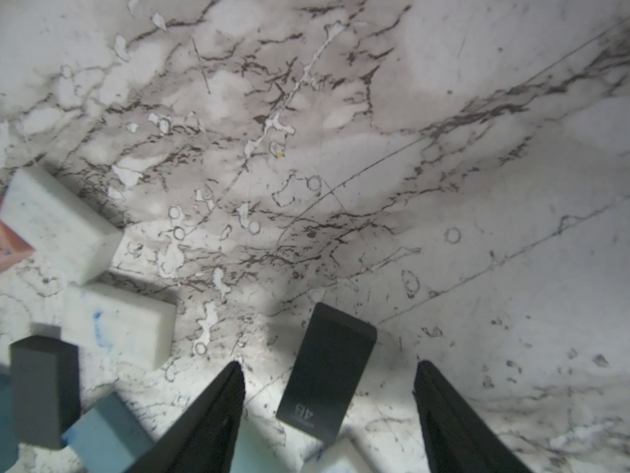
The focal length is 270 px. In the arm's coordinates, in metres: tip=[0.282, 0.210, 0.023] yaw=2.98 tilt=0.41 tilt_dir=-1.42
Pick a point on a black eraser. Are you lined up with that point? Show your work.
Black eraser: pixel (325, 373)
Where the gripper would land: (334, 373)
Error right in the image ≈ -0.003 m
Error up in the image ≈ 0.000 m
Image right, in the arm's axes = (cos(yaw), sin(yaw)) = (cos(2.98), sin(2.98)) = (-0.987, 0.161)
Image up, in the arm's axes = (-sin(yaw), cos(yaw)) = (-0.161, -0.987)
Move = error right × image right + error up × image up = -0.003 × (-0.987, 0.161) + 0.000 × (-0.161, -0.987) = (0.003, 0.000) m
New position = tip + move = (0.282, 0.210) + (0.003, 0.000) = (0.285, 0.210) m
Length of the move = √(0.003² + 0.000²) = 0.003 m
Lined up (within 0.02 m)? 0.003 < 0.02, so yes
